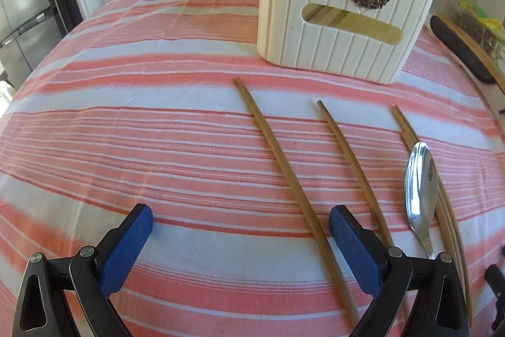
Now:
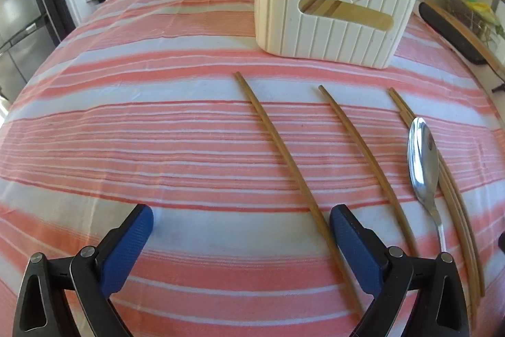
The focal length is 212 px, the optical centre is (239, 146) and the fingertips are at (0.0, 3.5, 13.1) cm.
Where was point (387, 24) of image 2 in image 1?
[395, 37]
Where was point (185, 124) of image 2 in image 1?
[174, 133]
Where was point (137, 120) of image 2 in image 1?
[127, 126]
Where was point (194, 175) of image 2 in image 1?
[177, 189]
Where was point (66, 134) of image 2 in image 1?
[59, 133]
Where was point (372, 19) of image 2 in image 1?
[380, 31]
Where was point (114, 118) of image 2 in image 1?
[106, 121]
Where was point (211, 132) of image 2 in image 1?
[198, 144]
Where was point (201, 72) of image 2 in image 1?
[196, 79]
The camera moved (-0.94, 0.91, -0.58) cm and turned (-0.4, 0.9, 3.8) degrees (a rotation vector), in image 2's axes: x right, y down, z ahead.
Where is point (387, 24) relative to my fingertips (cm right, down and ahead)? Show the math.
In image 1: (395, 37)
Lens distortion: too large to triangulate
Depth ≈ 13.9 cm
Right of the camera ≈ 13.9 cm
Down from the camera ≈ -11.5 cm
Offset = (right, down, depth) - fingertips = (13.9, -11.5, 13.9) - (0.0, 3.5, 13.1) = (13.9, -15.0, 0.8) cm
Between the fingers? no
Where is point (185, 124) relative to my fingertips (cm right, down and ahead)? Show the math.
In image 1: (174, 133)
Lens distortion: too large to triangulate
Depth ≈ 14.5 cm
Right of the camera = (x - centre x) * depth / focal length = (185 - 239) * 14.5 / 212 = -3.7 cm
Down from the camera = (y - centre y) * depth / focal length = (124 - 146) * 14.5 / 212 = -1.5 cm
Offset = (right, down, depth) - fingertips = (-3.7, -1.5, 14.5) - (0.0, 3.5, 13.1) = (-3.7, -5.0, 1.4) cm
Between the fingers? no
